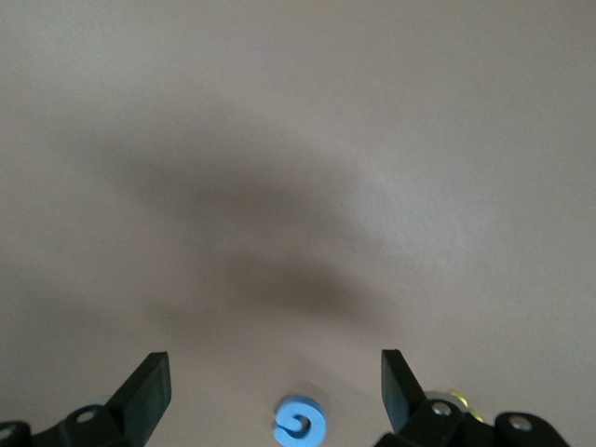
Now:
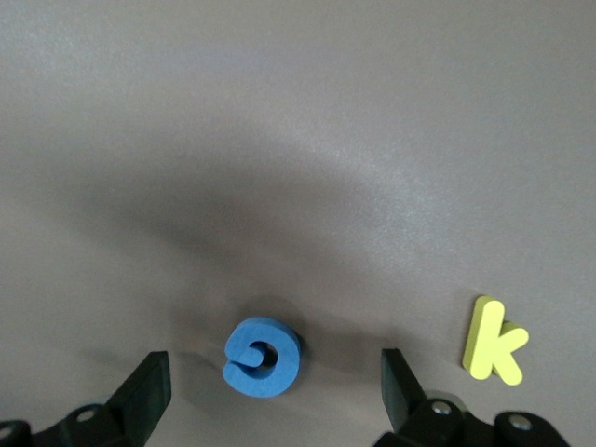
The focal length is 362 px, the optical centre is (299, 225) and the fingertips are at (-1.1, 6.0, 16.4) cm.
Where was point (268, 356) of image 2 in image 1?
[305, 425]
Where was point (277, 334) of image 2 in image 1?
[311, 410]
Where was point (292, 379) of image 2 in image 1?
[321, 441]
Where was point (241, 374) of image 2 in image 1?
[286, 435]
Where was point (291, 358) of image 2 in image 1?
[320, 427]
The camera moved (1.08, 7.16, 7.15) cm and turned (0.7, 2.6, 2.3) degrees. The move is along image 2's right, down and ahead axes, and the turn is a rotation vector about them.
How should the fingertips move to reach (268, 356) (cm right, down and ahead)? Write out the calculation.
Same point in image 1: (305, 425)
Lens distortion: small
With the camera's turn undone = (305, 425) rotated by (-0.7, -2.6, -2.3) degrees = (297, 431)
Shift in y = 431 - 356 = 75 px
Pixels from centre = 431 - 225 = 206 px
Depth = (focal length * move down - pixels from centre * move ahead) / shift = (362 * 7.16 - 206 * 7.15) / 75 = (2591.92 - 1472.9) / 75 = 1119.02 / 75 = 14.9 cm
Right of the camera = (x - centre x) * depth / focal length = (268 - 299) * 14.9 / 362 = -1.3 cm
Down from the camera = (y - centre y) * depth / focal length = (356 - 225) * 14.9 / 362 = 5.4 cm
Offset = (right, down, depth) - fingertips = (-1.3, 5.4, 14.9) - (-1.1, 6.0, 16.4) = (-0.2, -0.6, -1.5) cm
Would closing now pinch that exact spot? yes
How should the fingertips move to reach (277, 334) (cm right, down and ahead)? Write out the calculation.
Same point in image 1: (311, 410)
Lens distortion: small
With the camera's turn undone = (311, 410) rotated by (-0.7, -2.6, -2.3) degrees = (302, 415)
Shift in y = 415 - 334 = 81 px
Pixels from centre = 415 - 225 = 190 px
Depth = (focal length * move down - pixels from centre * move ahead) / shift = (362 * 7.16 - 190 * 7.15) / 81 = (2591.92 - 1358.5) / 81 = 1233.42 / 81 = 15.2 cm
Right of the camera = (x - centre x) * depth / focal length = (277 - 299) * 15.2 / 362 = -0.9 cm
Down from the camera = (y - centre y) * depth / focal length = (334 - 225) * 15.2 / 362 = 4.6 cm
Offset = (right, down, depth) - fingertips = (-0.9, 4.6, 15.2) - (-1.1, 6.0, 16.4) = (0.2, -1.4, -1.2) cm
Would closing now pinch that exact spot? maybe
